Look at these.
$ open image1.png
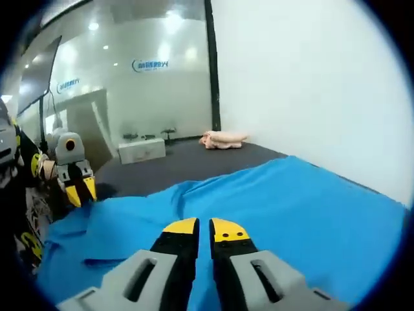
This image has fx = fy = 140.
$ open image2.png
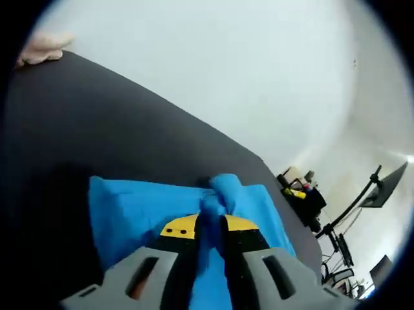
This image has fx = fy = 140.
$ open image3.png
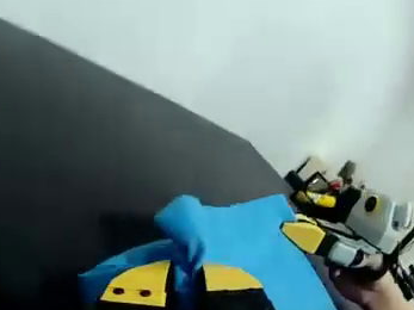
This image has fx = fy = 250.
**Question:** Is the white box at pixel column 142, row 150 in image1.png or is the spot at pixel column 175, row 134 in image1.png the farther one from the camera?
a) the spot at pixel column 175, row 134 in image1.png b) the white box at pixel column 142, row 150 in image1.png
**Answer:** a)

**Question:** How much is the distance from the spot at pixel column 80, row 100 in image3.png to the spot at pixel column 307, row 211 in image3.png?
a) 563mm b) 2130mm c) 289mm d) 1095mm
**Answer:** a)

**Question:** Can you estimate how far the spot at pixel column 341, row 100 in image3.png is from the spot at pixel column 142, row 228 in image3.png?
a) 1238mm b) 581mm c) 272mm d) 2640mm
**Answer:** a)

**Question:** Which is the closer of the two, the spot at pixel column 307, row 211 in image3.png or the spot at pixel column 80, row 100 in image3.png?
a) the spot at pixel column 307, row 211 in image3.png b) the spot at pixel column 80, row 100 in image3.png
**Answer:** b)

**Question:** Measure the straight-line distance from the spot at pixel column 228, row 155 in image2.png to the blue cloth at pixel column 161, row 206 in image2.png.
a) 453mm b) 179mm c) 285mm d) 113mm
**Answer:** c)

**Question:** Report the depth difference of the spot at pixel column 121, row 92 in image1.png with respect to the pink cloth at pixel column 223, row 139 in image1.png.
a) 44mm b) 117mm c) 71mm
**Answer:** b)

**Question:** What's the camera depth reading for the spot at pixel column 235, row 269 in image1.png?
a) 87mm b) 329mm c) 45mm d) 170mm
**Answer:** c)

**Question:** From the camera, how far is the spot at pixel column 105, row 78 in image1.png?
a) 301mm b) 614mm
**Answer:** b)

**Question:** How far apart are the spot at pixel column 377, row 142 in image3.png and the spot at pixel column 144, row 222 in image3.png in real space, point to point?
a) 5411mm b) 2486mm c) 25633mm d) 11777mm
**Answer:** b)

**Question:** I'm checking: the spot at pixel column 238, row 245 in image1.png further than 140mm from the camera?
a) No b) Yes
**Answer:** a)

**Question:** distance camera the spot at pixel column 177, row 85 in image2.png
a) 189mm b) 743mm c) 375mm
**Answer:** c)

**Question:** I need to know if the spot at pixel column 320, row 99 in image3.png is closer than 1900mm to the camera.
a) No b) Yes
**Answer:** b)

